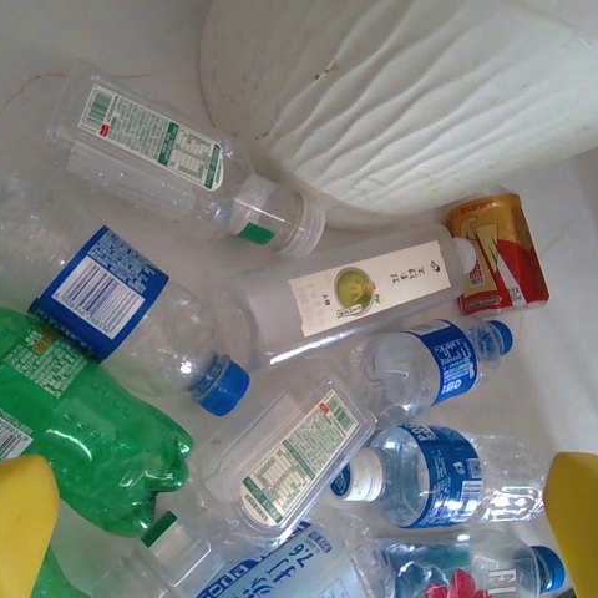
1. how much do we shift the wrist sideways to center the fingers on the white label at [338, 295]
Give it in metres.
Right 0.024 m.
2. how much do we shift the wrist sideways to center the fingers on the white-green label at [117, 118]
Give it in metres.
Left 0.087 m.
3. how much do we shift the wrist sideways to center the fingers on the blue label at [109, 285]
Give it in metres.
Left 0.086 m.
